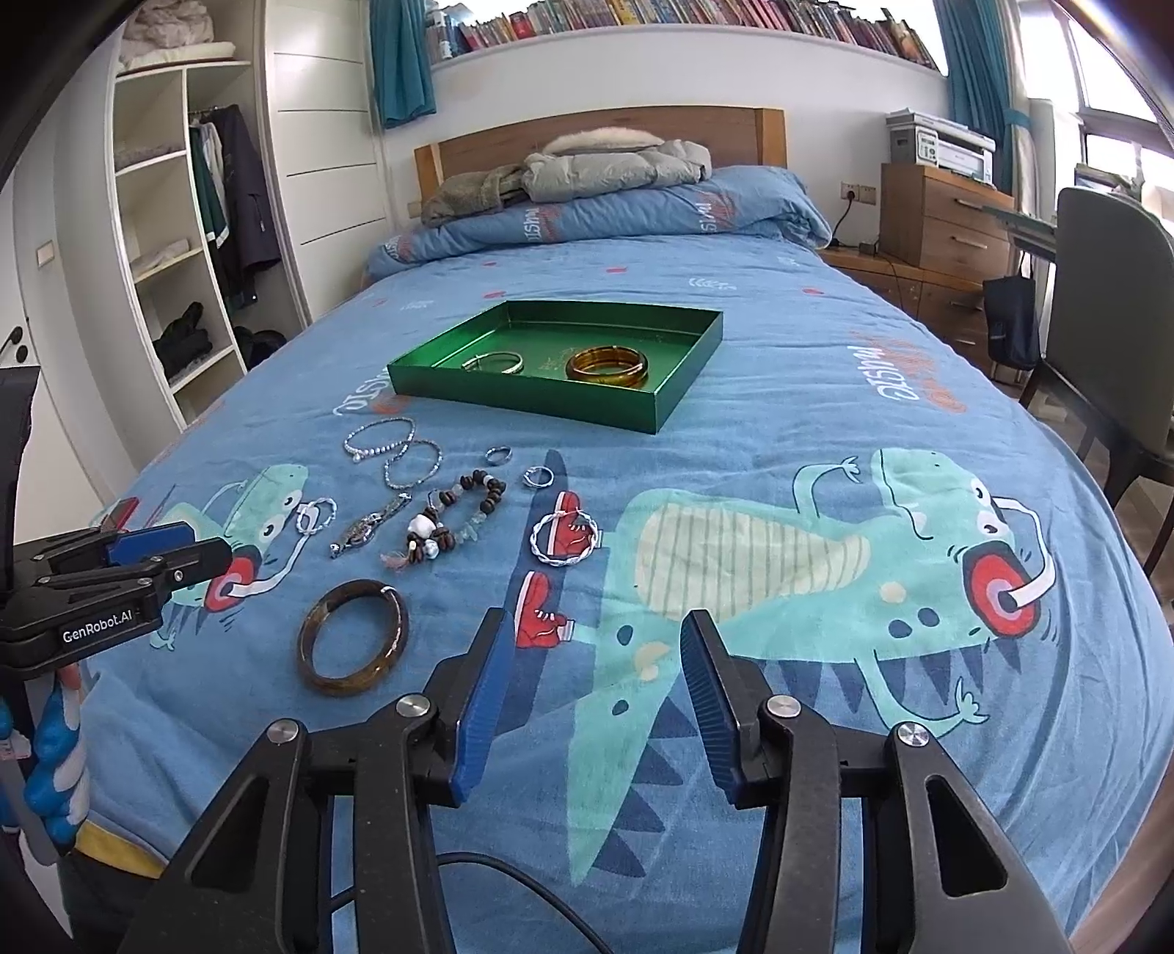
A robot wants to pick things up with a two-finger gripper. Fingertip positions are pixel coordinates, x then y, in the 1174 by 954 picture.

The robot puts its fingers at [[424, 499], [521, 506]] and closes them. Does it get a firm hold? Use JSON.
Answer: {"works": true}

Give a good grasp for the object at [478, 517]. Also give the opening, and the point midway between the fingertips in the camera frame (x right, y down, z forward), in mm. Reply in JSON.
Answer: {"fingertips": [[408, 509], [518, 523]], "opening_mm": 87, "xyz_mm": [-91, 10, 286]}

